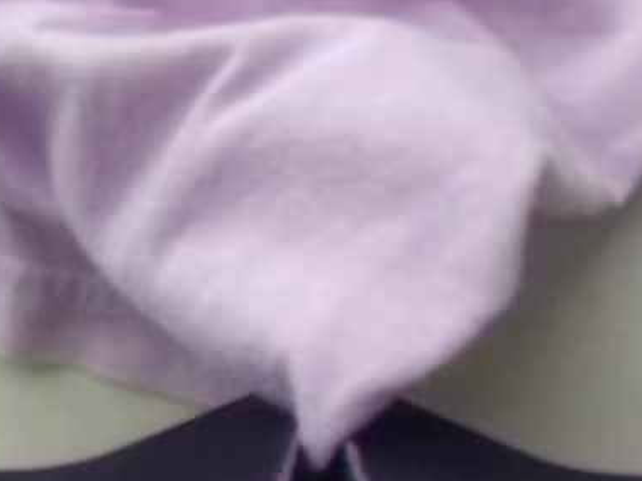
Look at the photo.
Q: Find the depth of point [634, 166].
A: The distance from the camera to point [634, 166] comes out to 13 centimetres.
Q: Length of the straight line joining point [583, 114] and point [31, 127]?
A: The straight-line distance between point [583, 114] and point [31, 127] is 13 centimetres.
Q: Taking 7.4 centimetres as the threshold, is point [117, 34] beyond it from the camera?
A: yes
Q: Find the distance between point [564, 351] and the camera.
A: The distance from the camera to point [564, 351] comes out to 13 centimetres.
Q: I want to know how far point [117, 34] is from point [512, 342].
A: In the real scene, point [117, 34] and point [512, 342] are separated by 12 centimetres, point to point.
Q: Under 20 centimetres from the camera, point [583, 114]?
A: yes
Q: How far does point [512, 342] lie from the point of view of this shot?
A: Point [512, 342] is at a depth of 13 centimetres.
